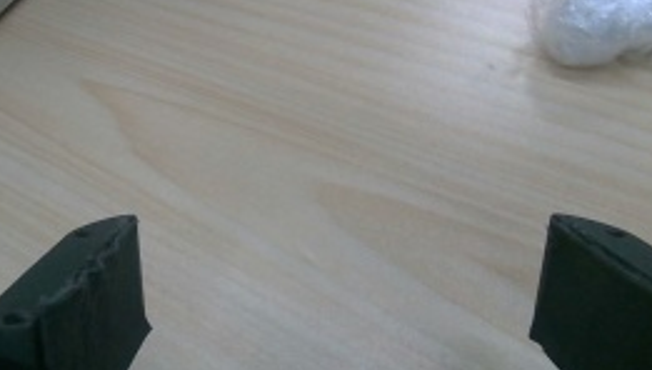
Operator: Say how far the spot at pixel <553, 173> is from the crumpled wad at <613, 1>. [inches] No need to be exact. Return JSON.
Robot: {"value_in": 2}
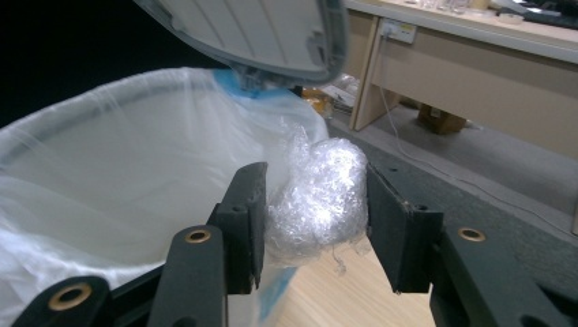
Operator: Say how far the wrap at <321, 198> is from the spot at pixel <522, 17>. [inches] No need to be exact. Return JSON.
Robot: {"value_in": 68}
